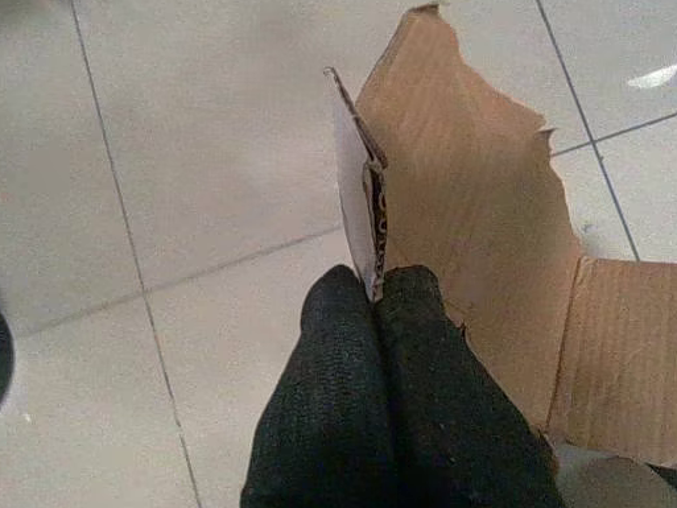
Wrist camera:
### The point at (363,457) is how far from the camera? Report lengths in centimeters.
5.7 cm.

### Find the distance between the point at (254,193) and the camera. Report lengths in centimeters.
65.5 cm.

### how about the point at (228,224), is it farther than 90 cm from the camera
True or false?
False.

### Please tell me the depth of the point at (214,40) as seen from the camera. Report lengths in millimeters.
679 mm.

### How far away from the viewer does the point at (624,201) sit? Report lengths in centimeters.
56.7 cm.

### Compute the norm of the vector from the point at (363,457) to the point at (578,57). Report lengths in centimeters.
63.8 cm.

